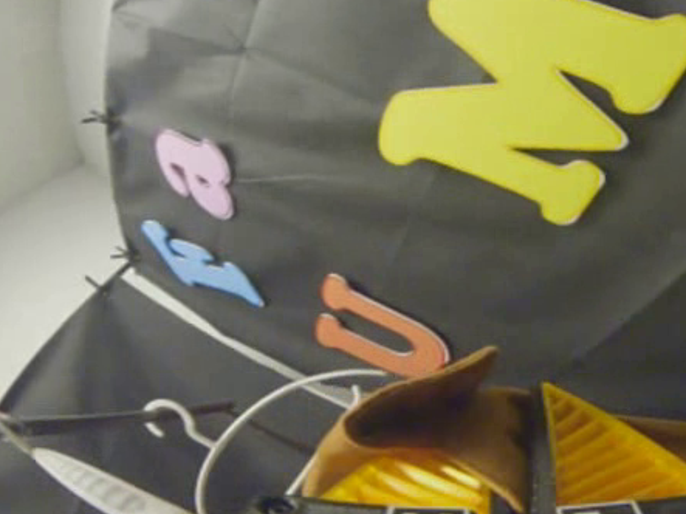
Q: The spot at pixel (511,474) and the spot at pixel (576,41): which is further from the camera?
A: spot at pixel (576,41)
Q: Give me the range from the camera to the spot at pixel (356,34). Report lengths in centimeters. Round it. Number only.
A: 68
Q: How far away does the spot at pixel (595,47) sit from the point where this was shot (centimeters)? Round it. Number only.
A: 49
